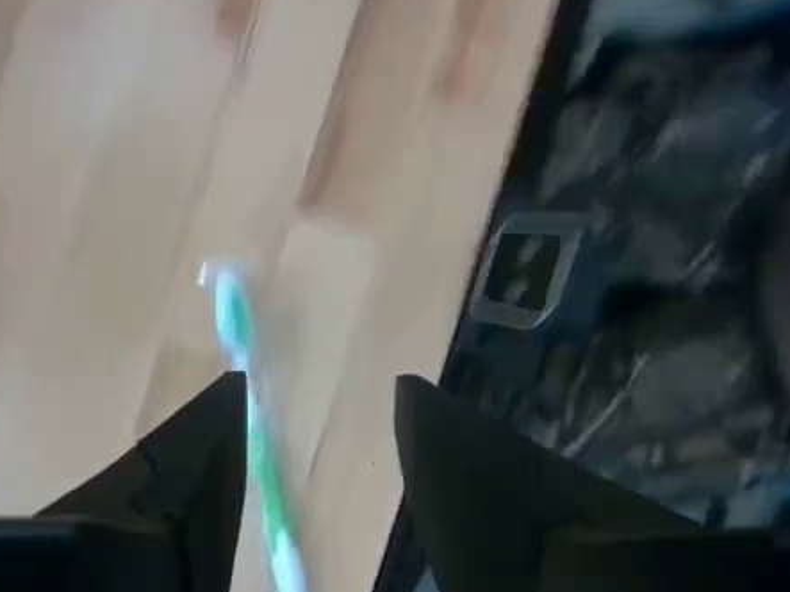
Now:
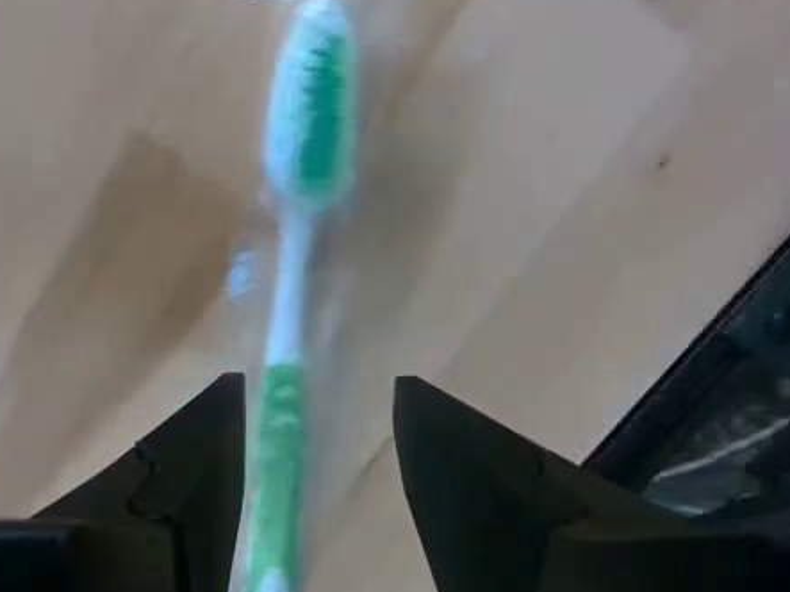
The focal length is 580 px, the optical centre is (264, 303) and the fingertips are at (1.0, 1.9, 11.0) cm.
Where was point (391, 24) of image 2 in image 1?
[253, 269]
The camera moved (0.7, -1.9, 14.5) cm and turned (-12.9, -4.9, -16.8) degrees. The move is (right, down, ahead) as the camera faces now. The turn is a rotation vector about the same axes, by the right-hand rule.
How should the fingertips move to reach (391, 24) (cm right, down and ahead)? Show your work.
Same point in image 1: (253, 269)
Lens distortion: small
Without the rotation = (253, 269) rotated by (12.9, 4.9, 16.8) degrees = (333, 141)
Parallax in y = 141 - 24 = 117 px
Pixels from centre = 141 - 303 = -162 px
Depth = (focal length * move down - pixels from centre * move ahead) / parallax = (580 * (-1.9) - (-162) * 14.5) / 117 = (-1102 - (-2349)) / 117 = 1247 / 117 = 10.7 cm
Right of the camera = (x - centre x) * depth / focal length = (391 - 264) * 10.7 / 580 = 2.3 cm
Down from the camera = (y - centre y) * depth / focal length = (24 - 303) * 10.7 / 580 = -5.1 cm
From the fingertips = (right, down, depth) - fingertips = (2.3, -5.1, 10.7) - (1.0, 1.9, 11.0) = (1.3, -7.0, -0.3) cm
Would closing now pinch that exact spot? no
